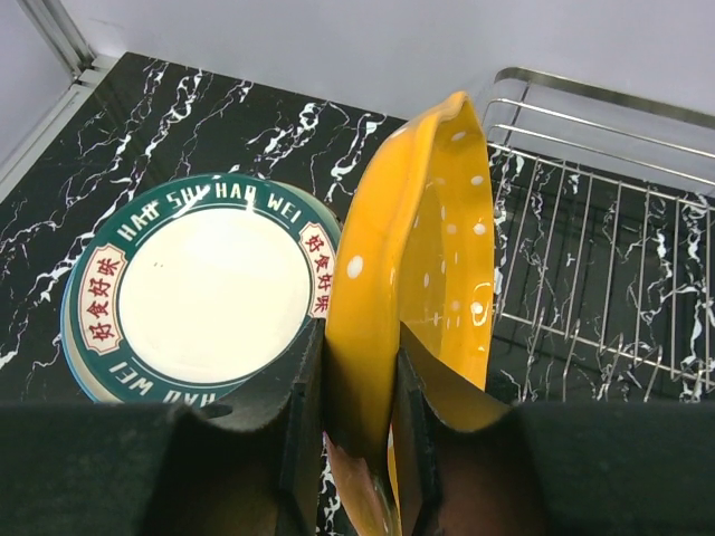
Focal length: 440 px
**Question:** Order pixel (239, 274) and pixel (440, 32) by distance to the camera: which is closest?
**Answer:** I'd say pixel (239, 274).

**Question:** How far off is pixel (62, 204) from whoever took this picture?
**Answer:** Pixel (62, 204) sits about 46.7 cm away.

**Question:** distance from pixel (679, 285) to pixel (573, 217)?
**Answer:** I get 12.2 cm.

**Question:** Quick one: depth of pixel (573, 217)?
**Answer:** 47.0 cm.

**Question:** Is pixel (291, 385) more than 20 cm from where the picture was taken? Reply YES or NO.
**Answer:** NO

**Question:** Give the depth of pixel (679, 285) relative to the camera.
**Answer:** Maybe 43.7 cm.

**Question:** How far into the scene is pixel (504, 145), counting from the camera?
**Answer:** I'd estimate 50.8 cm.

